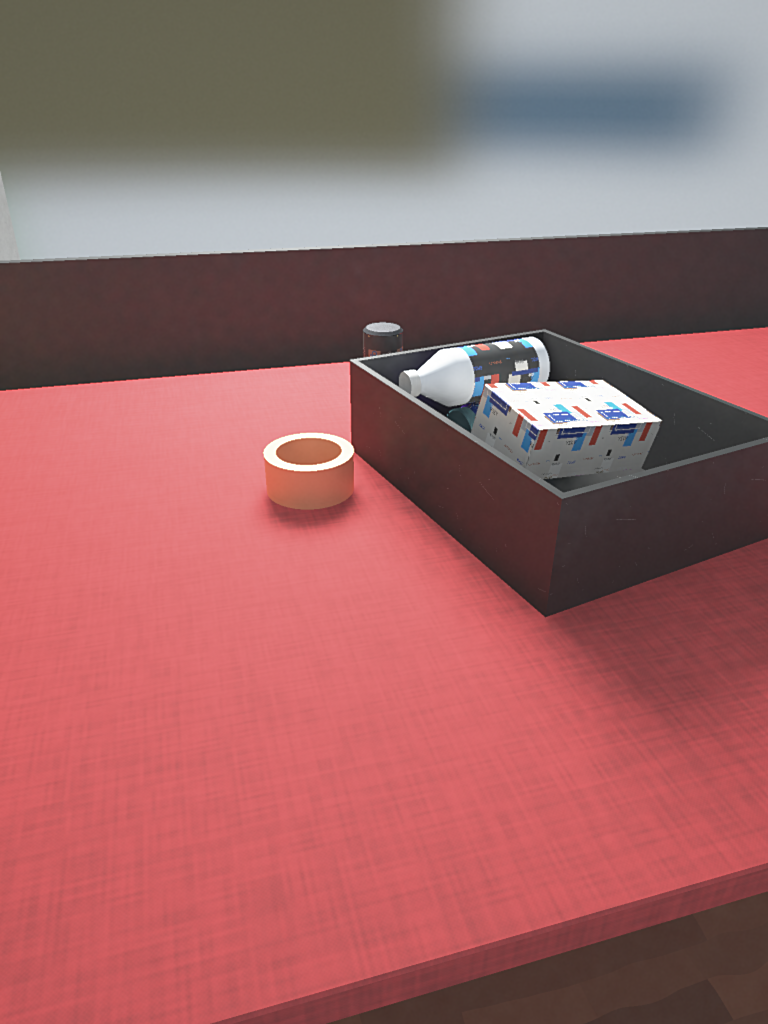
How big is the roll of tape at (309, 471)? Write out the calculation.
Real size ~ 9.8 cm
Edges: (265, 471), (353, 471)
Apparent size = 353 - 265 = 88 px
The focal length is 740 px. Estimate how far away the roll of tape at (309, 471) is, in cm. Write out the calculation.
Depth = focal length * real size / apparent size = 740 * 9.8 / 88 = 82.4 cm
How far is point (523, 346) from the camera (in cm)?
89.2
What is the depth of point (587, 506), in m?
0.62
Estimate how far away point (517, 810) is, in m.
0.48
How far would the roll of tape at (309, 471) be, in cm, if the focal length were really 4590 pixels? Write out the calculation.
Depth = focal length * real size / apparent size = 4590 * 9.8 / 88 = 511.2 cm
